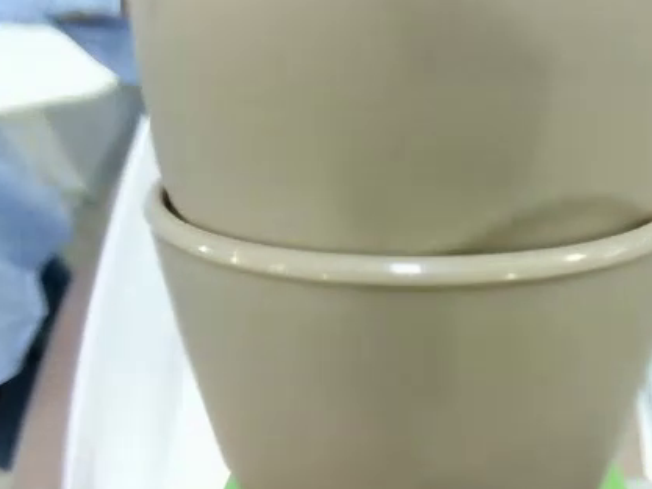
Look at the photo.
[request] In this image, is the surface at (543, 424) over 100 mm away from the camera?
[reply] no
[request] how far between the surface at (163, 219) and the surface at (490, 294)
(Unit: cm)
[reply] I get 4.3 cm.
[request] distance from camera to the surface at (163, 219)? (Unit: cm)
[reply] Maybe 7.3 cm.
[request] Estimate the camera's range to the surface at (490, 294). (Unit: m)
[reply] I'd estimate 0.060 m.
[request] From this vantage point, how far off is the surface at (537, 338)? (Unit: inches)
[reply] That's 2.5 in.
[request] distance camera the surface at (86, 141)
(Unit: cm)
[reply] About 211.6 cm.
